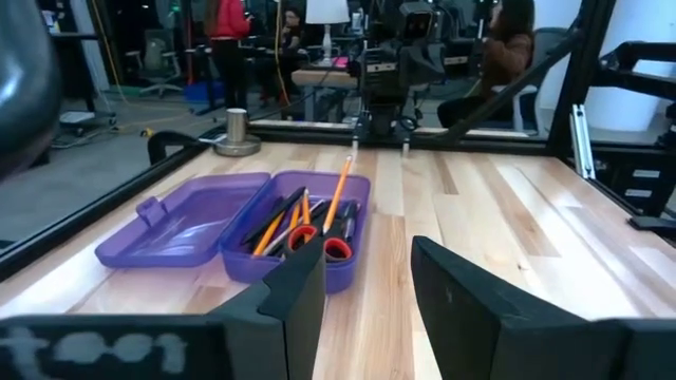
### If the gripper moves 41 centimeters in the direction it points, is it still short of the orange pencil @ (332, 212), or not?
no

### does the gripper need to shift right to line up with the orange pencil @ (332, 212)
no

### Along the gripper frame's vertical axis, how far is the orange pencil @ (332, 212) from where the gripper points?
down: 10.3 centimeters

